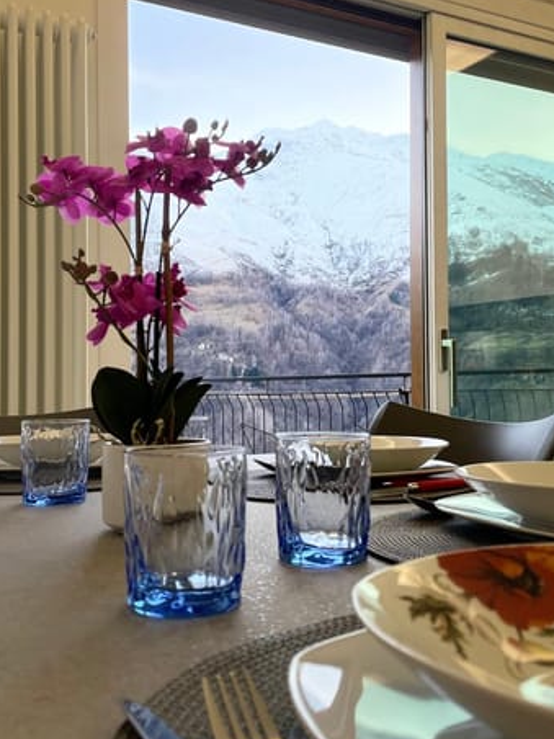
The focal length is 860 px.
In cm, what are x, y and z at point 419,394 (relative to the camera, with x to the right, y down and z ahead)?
(60, 11, 359)

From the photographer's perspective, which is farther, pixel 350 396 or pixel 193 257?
pixel 350 396

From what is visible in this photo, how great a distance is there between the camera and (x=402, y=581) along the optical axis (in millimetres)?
418

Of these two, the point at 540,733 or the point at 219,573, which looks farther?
the point at 219,573

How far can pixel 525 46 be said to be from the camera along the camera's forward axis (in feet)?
12.3

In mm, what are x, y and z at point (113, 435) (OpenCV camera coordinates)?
(-167, 68, 888)

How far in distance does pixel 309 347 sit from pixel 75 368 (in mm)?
2223

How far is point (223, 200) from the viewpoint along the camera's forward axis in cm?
432

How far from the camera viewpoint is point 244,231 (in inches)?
172

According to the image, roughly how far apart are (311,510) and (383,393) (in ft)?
16.0

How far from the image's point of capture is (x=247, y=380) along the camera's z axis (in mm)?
4939

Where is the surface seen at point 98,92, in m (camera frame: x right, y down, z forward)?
(-0.58, -0.90, 2.80)

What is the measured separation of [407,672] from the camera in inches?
15.1

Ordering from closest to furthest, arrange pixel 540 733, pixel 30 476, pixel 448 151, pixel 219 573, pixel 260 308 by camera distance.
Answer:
pixel 540 733 → pixel 219 573 → pixel 30 476 → pixel 448 151 → pixel 260 308

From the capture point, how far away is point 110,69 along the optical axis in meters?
2.81

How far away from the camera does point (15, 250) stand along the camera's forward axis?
2623mm

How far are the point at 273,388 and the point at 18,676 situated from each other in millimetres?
4806

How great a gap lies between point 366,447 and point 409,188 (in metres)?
3.06

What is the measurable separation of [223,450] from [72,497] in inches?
20.8

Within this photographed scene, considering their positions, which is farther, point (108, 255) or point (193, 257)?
point (193, 257)

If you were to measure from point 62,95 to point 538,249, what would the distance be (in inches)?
90.6

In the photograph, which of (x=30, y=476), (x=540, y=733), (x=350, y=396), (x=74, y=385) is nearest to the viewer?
(x=540, y=733)

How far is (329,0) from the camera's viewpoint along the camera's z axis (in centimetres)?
339
